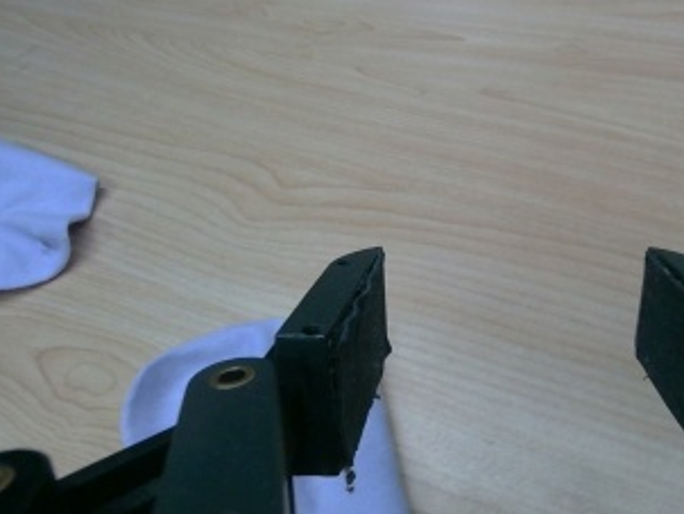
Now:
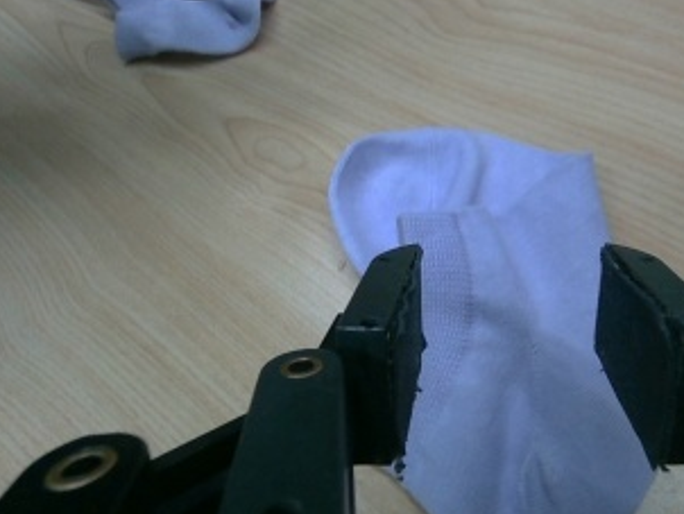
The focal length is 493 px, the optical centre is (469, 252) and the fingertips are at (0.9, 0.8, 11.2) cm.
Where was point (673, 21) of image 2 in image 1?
[445, 170]
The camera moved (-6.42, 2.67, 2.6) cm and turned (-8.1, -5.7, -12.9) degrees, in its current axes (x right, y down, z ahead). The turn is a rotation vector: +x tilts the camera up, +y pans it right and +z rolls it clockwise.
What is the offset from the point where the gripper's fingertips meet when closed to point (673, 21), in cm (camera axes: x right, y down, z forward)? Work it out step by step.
Match in image 1: (445, 170)
Lens distortion: small
Corrected for the turn = (445, 170) rotated by (8.1, 5.7, 12.9) degrees = (521, 99)
Shift in x = 521 - 673 = -152 px
Pixels from centre = 521 - 469 = 52 px
Depth = (focal length × move right - pixels from centre × move ahead) / shift = (493 × (-6.42) - 52 × 2.6) / (-152) = (-3165.06 - 135.2) / (-152) = -3300.26 / (-152) = 21.7 cm
Right of the camera ≈ 9.1 cm
Down from the camera ≈ -10.3 cm
From the fingertips = (right, down, depth) - fingertips = (9.1, -10.3, 21.7) - (0.9, 0.8, 11.2) = (8.2, -11.1, 10.5) cm
Between the fingers? no
